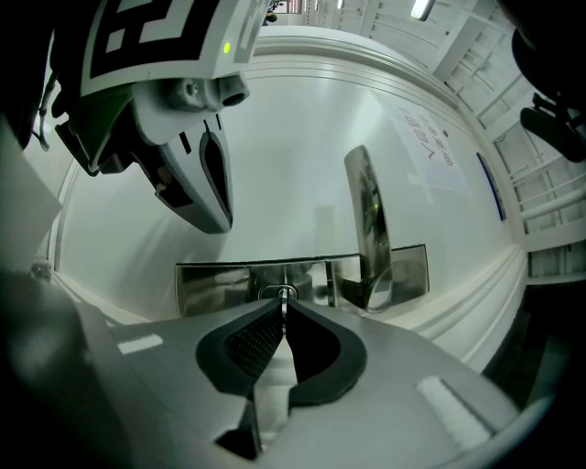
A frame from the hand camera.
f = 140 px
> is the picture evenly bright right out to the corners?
no, the corners fall off into dark shadow while the middle is well lit.
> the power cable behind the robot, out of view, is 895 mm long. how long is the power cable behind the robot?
895 mm
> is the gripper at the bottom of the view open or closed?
closed or nearly closed, tips together
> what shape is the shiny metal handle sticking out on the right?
long and narrow with a rounded end
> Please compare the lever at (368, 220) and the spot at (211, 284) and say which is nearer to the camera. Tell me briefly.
the lever
